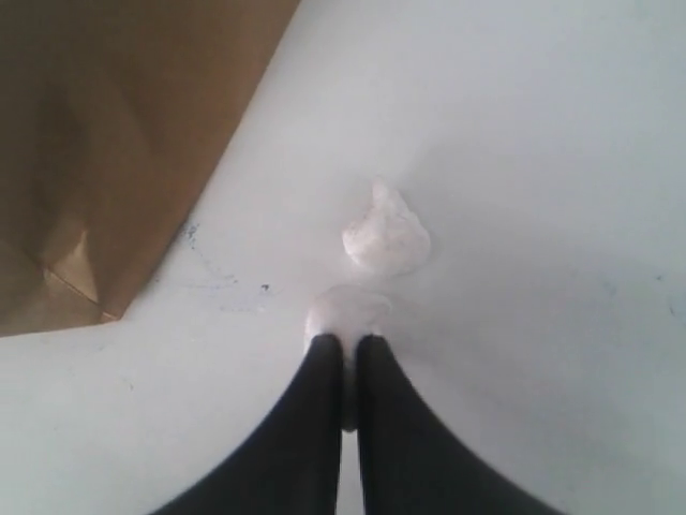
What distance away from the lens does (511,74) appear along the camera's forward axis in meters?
0.193

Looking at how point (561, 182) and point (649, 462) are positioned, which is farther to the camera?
point (561, 182)

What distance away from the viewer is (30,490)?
14.4cm

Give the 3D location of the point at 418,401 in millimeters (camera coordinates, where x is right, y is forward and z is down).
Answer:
(13, 87, 28)

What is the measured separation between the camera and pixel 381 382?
93 mm

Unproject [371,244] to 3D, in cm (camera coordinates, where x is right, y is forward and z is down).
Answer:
(0.8, 14.8, 0.3)

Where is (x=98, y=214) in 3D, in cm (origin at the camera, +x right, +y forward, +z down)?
(-6.9, 15.0, -0.6)

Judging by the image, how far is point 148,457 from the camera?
14.2 centimetres

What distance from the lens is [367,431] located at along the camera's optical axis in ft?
0.279

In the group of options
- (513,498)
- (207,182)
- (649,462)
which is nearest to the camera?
(513,498)

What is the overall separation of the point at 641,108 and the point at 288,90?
12.4cm

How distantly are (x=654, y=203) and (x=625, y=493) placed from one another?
0.081 metres

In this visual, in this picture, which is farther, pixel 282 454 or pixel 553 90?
pixel 553 90

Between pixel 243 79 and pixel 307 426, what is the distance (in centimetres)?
15.2

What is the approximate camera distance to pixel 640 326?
0.138 m

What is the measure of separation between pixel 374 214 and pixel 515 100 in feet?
0.247

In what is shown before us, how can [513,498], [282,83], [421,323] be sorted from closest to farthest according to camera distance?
[513,498] → [421,323] → [282,83]

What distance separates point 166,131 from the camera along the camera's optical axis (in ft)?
0.553

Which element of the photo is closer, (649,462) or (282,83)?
(649,462)

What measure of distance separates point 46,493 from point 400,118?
0.514ft

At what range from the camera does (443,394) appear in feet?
0.446

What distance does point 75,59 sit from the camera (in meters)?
0.137

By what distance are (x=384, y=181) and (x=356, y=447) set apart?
0.092 meters
